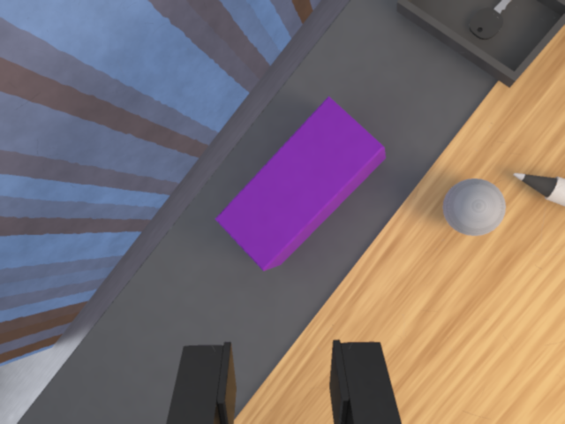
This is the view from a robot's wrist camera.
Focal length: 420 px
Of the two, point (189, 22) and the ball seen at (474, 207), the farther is point (189, 22).
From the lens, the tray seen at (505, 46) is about thirty-three centimetres away.
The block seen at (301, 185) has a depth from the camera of thirty-two centimetres.
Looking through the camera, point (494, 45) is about thirty-three centimetres away.
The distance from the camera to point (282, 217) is thirty-two centimetres.
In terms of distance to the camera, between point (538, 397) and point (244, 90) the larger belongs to point (244, 90).
